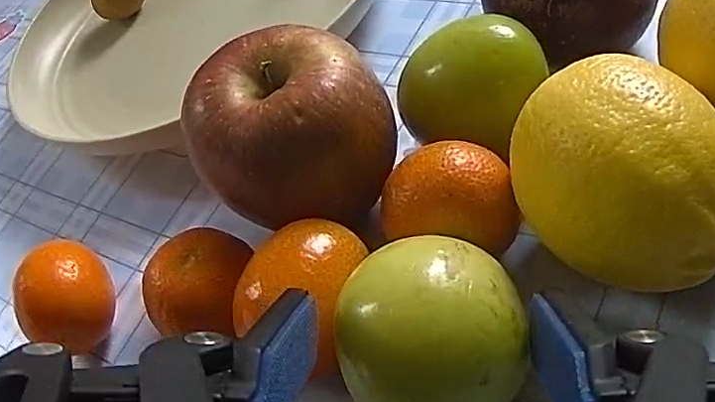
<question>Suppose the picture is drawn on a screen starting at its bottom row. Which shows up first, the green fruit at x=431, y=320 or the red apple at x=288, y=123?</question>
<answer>the green fruit</answer>
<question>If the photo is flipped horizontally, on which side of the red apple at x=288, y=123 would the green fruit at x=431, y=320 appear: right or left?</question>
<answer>left</answer>
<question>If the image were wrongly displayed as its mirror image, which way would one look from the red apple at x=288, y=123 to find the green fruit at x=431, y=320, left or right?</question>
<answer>left</answer>
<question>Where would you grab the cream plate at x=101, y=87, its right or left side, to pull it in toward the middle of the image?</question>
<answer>right</answer>
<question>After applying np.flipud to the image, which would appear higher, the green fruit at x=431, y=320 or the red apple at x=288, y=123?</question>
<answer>the green fruit</answer>
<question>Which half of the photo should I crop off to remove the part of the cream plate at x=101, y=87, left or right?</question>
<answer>left</answer>
